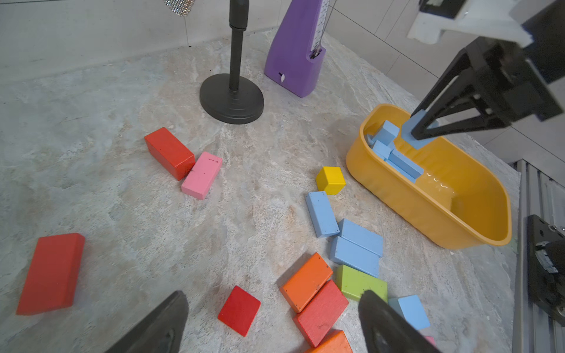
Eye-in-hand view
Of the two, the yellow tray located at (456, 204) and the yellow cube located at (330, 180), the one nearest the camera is the yellow cube.
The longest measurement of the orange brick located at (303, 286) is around two inches.
